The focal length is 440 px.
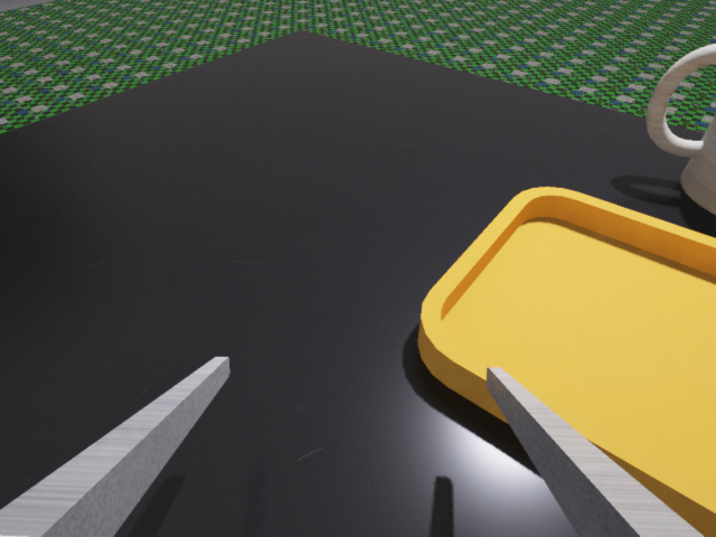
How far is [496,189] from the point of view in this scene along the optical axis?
282mm

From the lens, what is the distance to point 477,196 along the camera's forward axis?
27.7cm

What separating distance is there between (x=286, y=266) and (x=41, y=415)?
0.120 metres

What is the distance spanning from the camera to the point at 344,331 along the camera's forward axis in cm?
20.2

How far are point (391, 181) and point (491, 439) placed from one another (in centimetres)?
17.6

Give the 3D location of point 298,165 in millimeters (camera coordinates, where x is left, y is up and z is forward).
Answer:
(41, 72, 307)

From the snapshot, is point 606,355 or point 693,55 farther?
point 693,55

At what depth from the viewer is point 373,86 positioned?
0.403 metres

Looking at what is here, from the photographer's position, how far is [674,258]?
0.227 meters

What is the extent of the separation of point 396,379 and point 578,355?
78mm

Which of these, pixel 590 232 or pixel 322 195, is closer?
pixel 590 232

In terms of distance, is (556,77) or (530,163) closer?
(530,163)

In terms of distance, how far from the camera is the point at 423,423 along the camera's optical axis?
169 millimetres

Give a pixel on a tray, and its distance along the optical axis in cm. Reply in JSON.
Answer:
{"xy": [592, 333], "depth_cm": 19.5}

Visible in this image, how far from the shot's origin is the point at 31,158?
1.046ft

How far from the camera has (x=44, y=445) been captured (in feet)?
0.542

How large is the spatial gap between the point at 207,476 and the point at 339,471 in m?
0.047

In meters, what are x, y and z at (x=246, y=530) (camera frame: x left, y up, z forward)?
(0.036, -0.085, 0.144)
